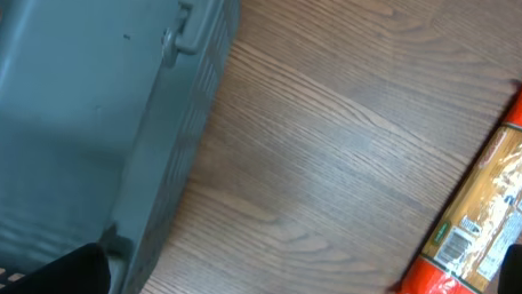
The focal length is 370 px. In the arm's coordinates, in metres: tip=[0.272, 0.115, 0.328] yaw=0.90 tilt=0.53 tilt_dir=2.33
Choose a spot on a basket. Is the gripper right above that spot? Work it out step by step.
Basket: at (85, 14)
Spot straight below the gripper: (275, 182)
Gap right in the picture ≈ -0.215 m
Gap up in the picture ≈ 0.187 m
Picture right, in the arm's axes = (cos(yaw), sin(yaw)) = (cos(0.90), sin(0.90)) = (0.622, 0.783)
Picture up, in the arm's axes = (-sin(yaw), cos(yaw)) = (-0.783, 0.622)
Move = gap right * picture right + gap up * picture up = -0.215 * (0.622, 0.783) + 0.187 * (-0.783, 0.622) = (-0.280, -0.052) m
Target = tip + move = (0.272, 0.115) + (-0.280, -0.052) = (-0.008, 0.063) m
Length of the move = sqrt((-0.280)^2 + (-0.052)^2) = 0.285 m
Lined up (within 0.02 m)? 0.285 >= 0.02, so no
